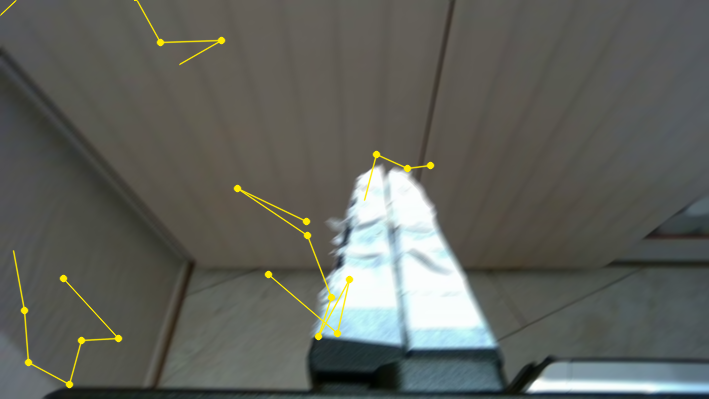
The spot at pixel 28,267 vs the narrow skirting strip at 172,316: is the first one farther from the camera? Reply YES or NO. NO.
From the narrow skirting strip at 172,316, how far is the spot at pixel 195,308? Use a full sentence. The narrow skirting strip at 172,316 and the spot at pixel 195,308 sit about 0.048 metres from each other.
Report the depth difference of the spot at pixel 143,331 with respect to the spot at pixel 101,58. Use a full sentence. From the viewpoint, the spot at pixel 143,331 is farther than the spot at pixel 101,58 by approximately 0.293 metres.
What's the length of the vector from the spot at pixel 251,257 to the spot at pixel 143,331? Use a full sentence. The vector from the spot at pixel 251,257 to the spot at pixel 143,331 has a length of 0.223 metres.
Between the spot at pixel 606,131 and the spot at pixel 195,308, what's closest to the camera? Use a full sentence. Between the spot at pixel 606,131 and the spot at pixel 195,308, the one closer to the camera is the spot at pixel 606,131.
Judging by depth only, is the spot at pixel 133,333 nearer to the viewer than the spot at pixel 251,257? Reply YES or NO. YES.
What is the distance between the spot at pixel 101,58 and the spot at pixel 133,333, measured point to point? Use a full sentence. Taking depth into account, the spot at pixel 101,58 and the spot at pixel 133,333 are 0.468 metres apart.
